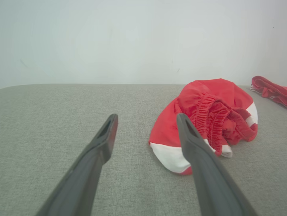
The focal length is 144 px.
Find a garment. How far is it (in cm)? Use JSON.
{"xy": [232, 95], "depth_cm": 29.3}
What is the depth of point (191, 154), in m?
0.08
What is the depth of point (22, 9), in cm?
43.0
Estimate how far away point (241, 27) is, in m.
0.56
